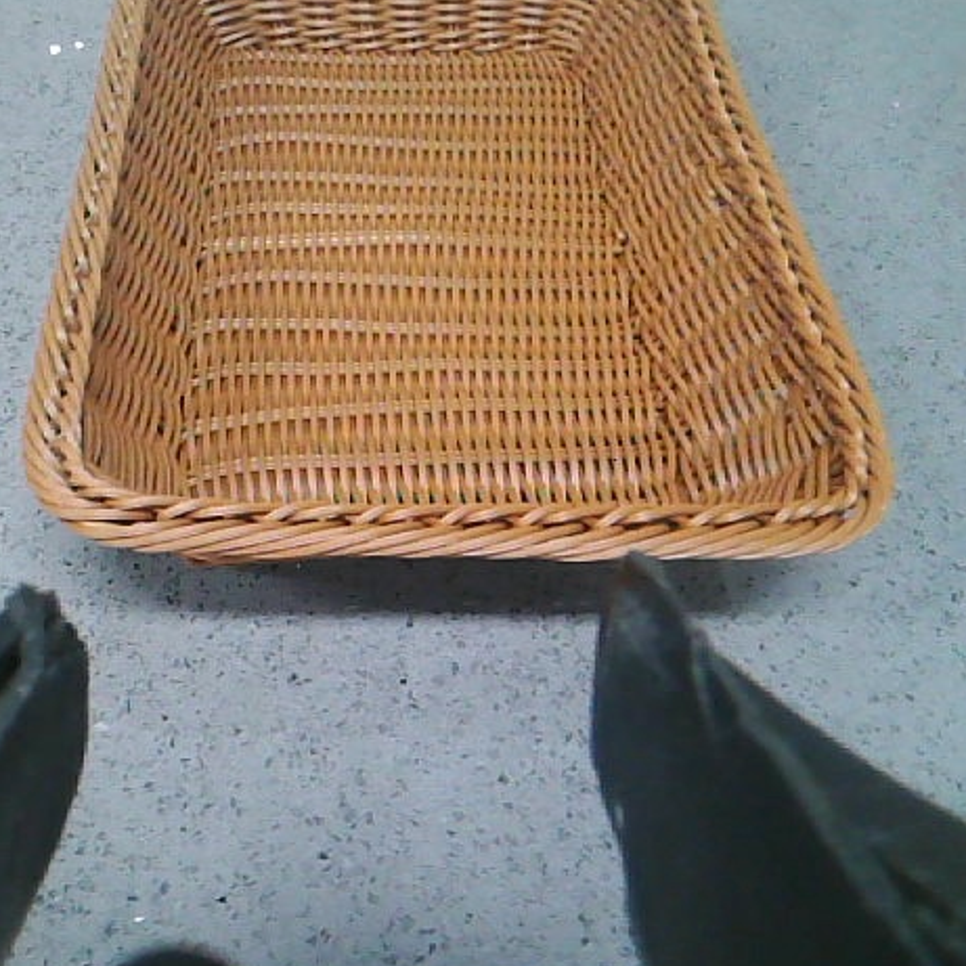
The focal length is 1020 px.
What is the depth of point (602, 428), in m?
0.36
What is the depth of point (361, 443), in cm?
35.0
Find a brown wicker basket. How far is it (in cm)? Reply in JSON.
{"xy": [438, 271], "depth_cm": 40.2}
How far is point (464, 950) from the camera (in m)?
0.27
